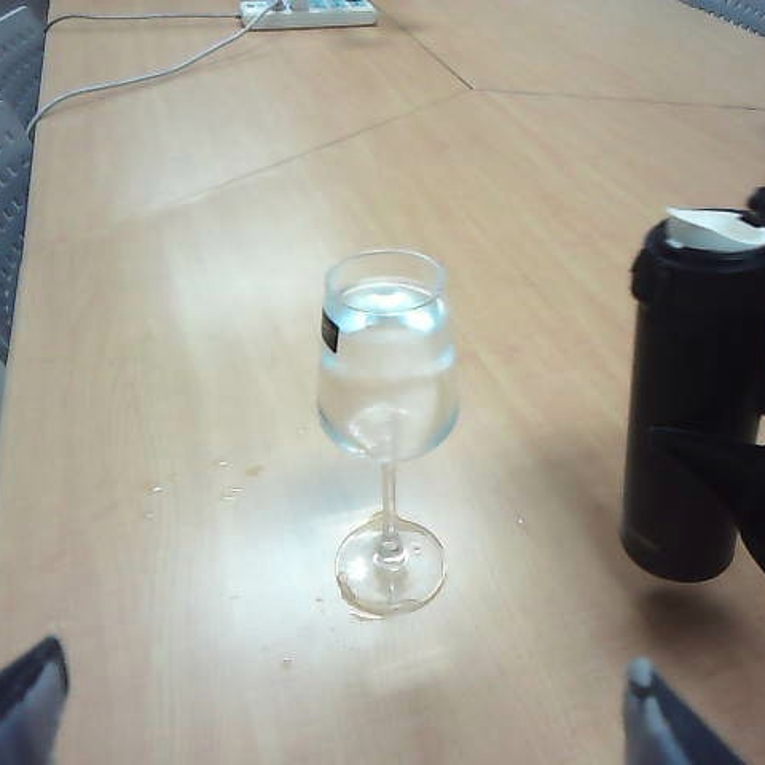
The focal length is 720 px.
1. sideways offset the black thermos cup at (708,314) vs gripper
Use inches. Roughly is fine.
right by 6 inches
2. Distance from the jaw tips to the black thermos cup along the approach axis? Use inches. Roughly is fine.
about 9 inches
